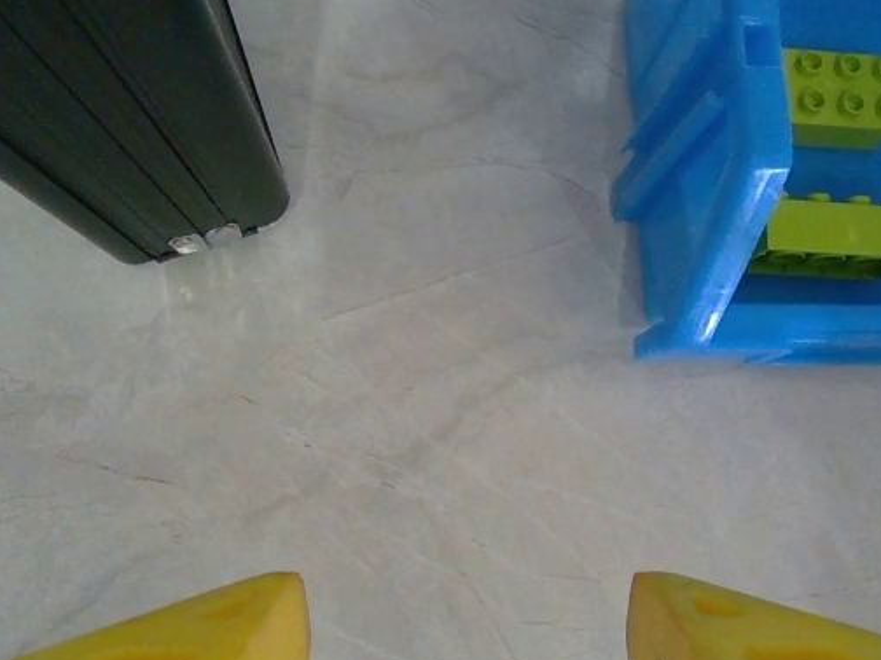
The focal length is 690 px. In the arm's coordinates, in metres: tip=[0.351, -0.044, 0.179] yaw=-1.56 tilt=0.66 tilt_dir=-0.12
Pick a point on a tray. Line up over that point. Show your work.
Tray: at (700, 158)
Where the gripper would land: (418, 536)
Gap right in the picture ≈ 0.074 m
Gap up in the picture ≈ 0.107 m
Picture right, in the arm's axes = (cos(yaw), sin(yaw)) = (cos(-1.56), sin(-1.56)) = (0.011, -1.000)
Picture up, in the arm's axes = (-sin(yaw), cos(yaw)) = (1.000, 0.011)
Move = gap right × picture right + gap up × picture up = 0.074 × (0.011, -1.000) + 0.107 × (1.000, 0.011) = (0.108, -0.073) m
New position = tip + move = (0.351, -0.044) + (0.108, -0.073) = (0.459, -0.117) m
Distance to move = √(0.108² + (-0.073)²) = 0.130 m
Lined up to begin with (within 0.02 m)? 0.130 ≥ 0.02, so no
